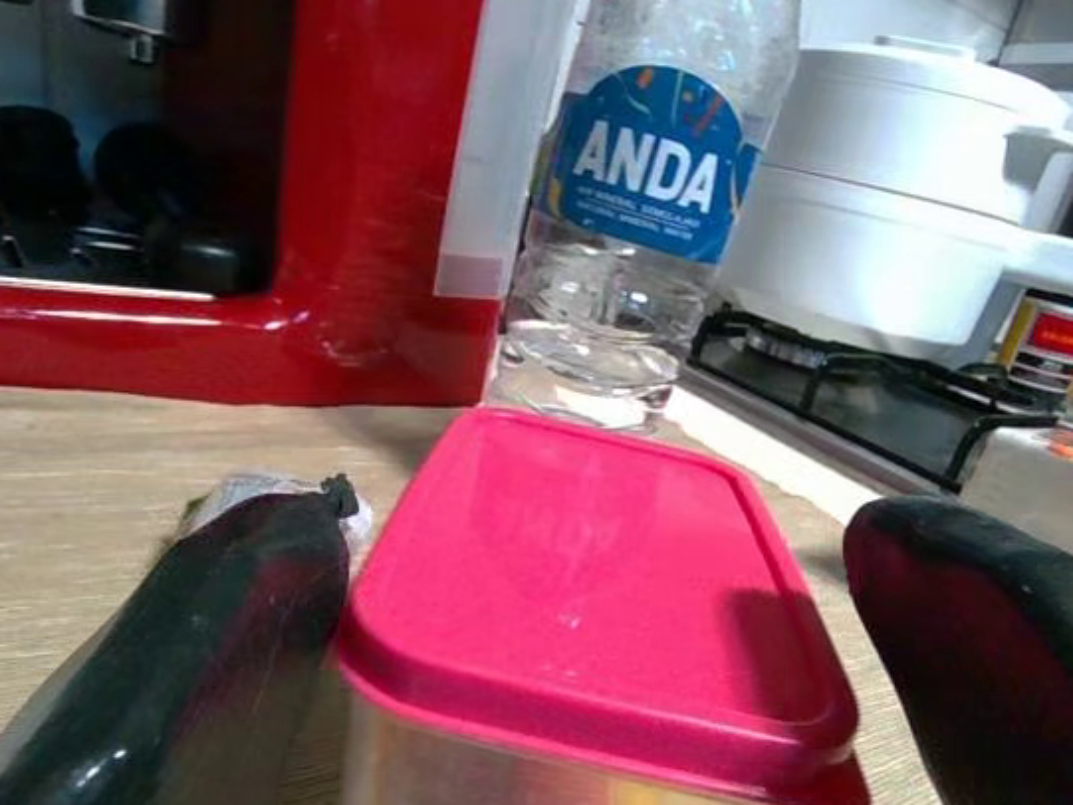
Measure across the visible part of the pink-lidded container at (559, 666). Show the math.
Physical span ≈ 5.5 cm
Opposite edges: (342, 666), (839, 666)
Span in the image = 839 − 342 = 497 px
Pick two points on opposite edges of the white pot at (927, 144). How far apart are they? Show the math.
Physical span ≈ 7.9 cm
Opposite edges: (916, 197), (950, 48)
Span in the image = √((950 − 916)² + (197 − 48)²) = 153 px
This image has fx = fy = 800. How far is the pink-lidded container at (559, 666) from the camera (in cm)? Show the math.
Distance from the camera = focal length × physical span / span in the image = 800 × 5.5 / 497 = 8.9 cm
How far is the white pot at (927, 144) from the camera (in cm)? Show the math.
Distance from the camera = focal length × physical span / span in the image = 800 × 7.9 / 153 = 41.3 cm
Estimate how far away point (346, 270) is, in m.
0.285
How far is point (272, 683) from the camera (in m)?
0.074
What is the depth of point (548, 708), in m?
0.079
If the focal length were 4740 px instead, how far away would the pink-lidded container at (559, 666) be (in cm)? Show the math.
Distance from the camera = focal length × physical span / span in the image = 4740 × 5.5 / 497 = 52.5 cm
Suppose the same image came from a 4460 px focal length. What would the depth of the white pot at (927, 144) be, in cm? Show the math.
Distance from the camera = focal length × physical span / span in the image = 4460 × 7.9 / 153 = 230.3 cm
